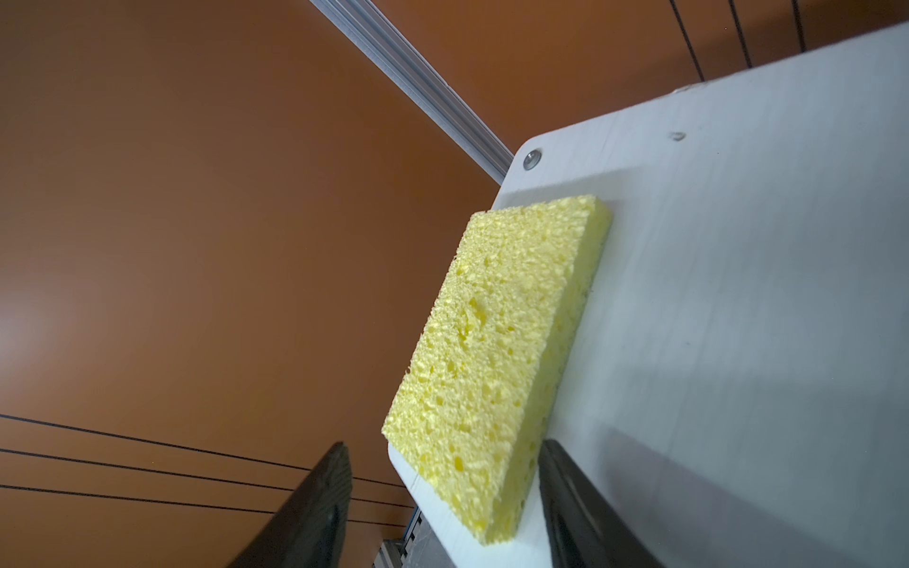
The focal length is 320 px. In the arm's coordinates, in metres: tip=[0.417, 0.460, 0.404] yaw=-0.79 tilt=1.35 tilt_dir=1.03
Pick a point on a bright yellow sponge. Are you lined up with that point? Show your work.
Bright yellow sponge: at (468, 415)
Going straight down, the gripper lands at: (494, 473)
Gap right in the image ≈ -0.008 m
Gap up in the image ≈ 0.020 m
Image right, in the arm's axes = (cos(yaw), sin(yaw)) = (cos(-0.79), sin(-0.79)) = (0.704, -0.710)
Image up, in the arm's axes = (-sin(yaw), cos(yaw)) = (0.710, 0.704)
Move = gap right × image right + gap up × image up = -0.008 × (0.704, -0.710) + 0.020 × (0.710, 0.704) = (0.009, 0.020) m
Goal = tip + move = (0.417, 0.460) + (0.009, 0.020) = (0.426, 0.480) m
Distance to move = √(0.009² + 0.020²) = 0.022 m
Lined up (within 0.02 m)? 0.022 ≥ 0.02, so no
